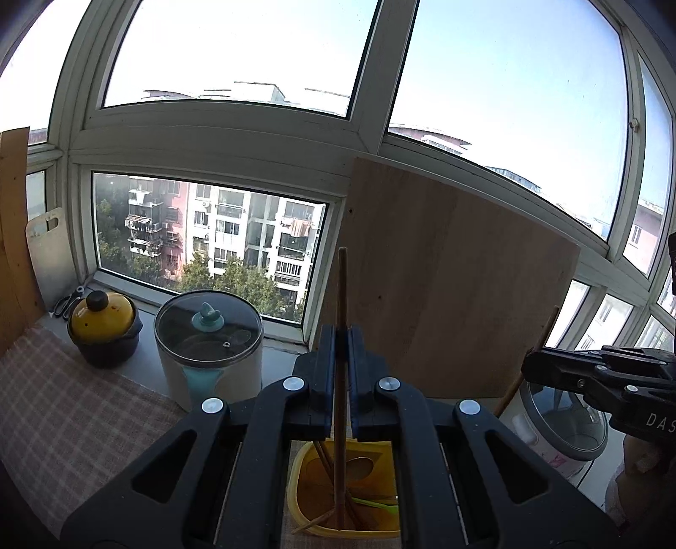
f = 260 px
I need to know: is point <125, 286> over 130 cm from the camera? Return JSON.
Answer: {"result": false}
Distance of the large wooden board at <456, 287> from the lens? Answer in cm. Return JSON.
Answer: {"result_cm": 42.2}
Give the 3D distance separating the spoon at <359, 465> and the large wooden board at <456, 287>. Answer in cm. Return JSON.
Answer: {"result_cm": 32.7}
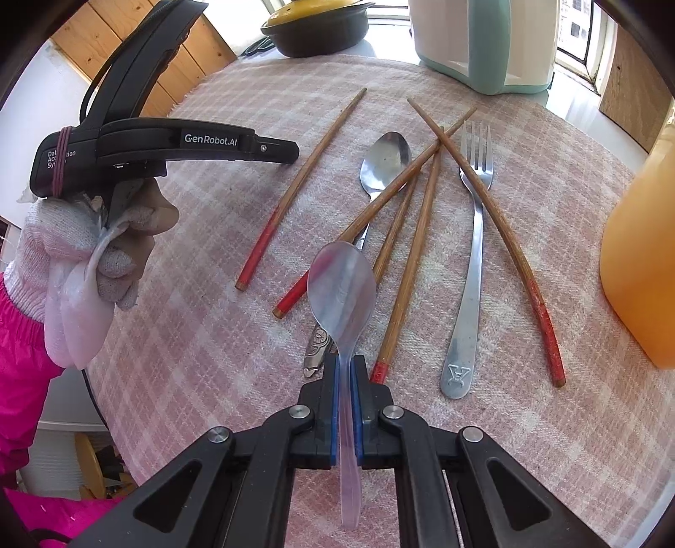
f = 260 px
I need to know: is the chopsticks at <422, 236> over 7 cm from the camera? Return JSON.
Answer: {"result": true}
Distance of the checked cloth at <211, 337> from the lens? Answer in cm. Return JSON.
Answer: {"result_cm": 16.1}
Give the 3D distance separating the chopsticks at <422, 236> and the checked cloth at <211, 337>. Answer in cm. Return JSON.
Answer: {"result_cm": 15.0}
